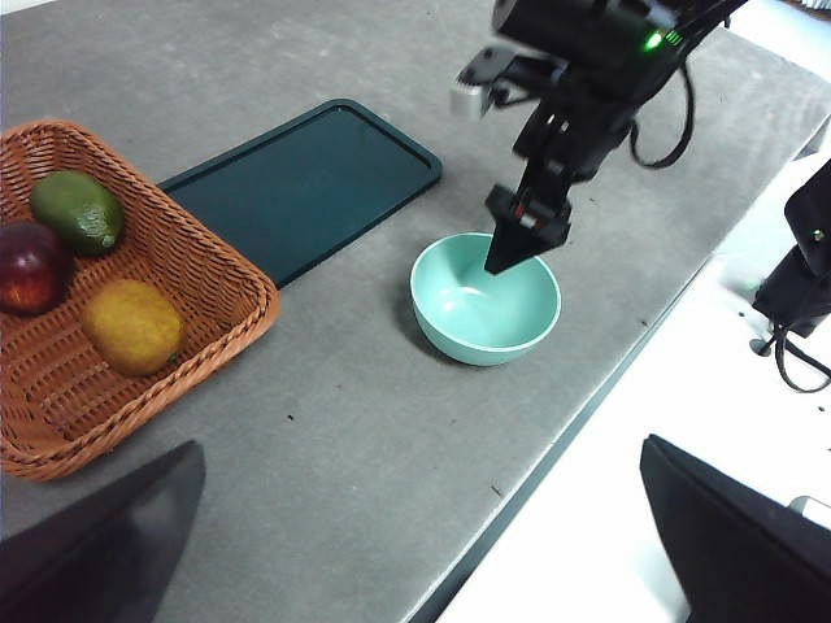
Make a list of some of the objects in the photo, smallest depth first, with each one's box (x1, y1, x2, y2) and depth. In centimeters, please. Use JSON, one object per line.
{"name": "yellow fruit", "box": [82, 279, 184, 376], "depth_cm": 40.0}
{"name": "brown wicker basket", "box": [0, 119, 279, 480], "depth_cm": 40.8}
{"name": "dark red fruit", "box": [0, 222, 73, 315], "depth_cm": 41.5}
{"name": "green avocado", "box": [30, 170, 123, 256], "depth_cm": 44.9}
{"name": "mint green bowl", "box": [410, 232, 561, 366], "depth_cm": 50.7}
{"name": "dark green tray", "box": [160, 100, 441, 287], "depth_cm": 56.4}

